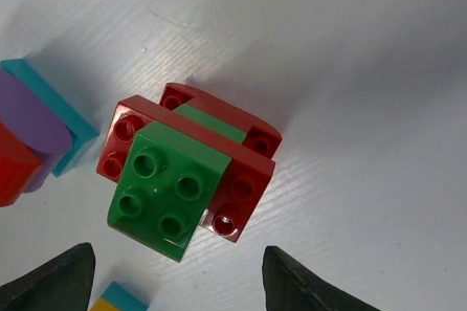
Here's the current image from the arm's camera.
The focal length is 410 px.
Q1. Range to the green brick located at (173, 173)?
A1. It's roughly 137 millimetres from the lens.

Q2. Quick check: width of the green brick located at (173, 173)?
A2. Looks like 30 millimetres.

